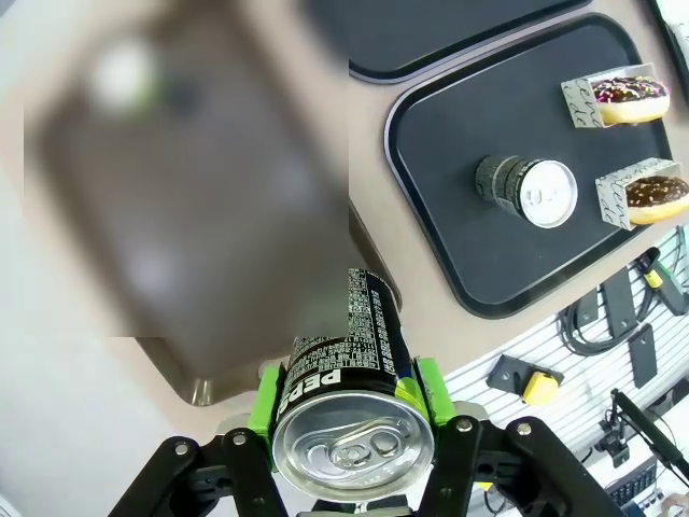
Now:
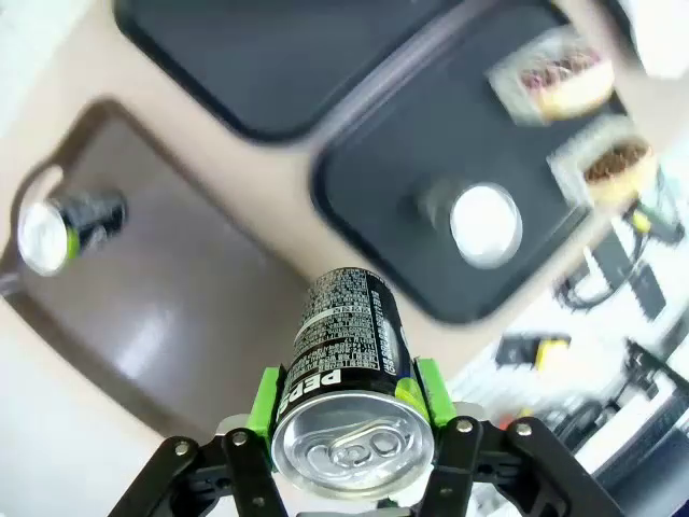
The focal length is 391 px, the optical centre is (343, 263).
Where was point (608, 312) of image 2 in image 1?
[603, 365]
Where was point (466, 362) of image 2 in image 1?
[475, 356]
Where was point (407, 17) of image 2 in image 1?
[509, 15]
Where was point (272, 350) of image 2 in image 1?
[292, 285]
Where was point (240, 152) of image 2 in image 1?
[329, 78]
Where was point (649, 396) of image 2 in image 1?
[617, 462]
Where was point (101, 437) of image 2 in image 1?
[74, 337]
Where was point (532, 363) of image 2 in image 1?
[520, 393]
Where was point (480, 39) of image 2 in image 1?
[565, 55]
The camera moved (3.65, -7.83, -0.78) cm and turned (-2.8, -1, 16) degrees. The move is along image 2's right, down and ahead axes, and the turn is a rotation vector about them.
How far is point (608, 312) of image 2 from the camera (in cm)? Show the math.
Same point in image 1: (603, 365)
Lens distortion: too large to triangulate
Estimated depth ≈ 63.5 cm
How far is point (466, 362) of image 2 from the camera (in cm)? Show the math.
Same point in image 1: (475, 356)
Lens distortion: too large to triangulate
Estimated depth ≈ 44.1 cm
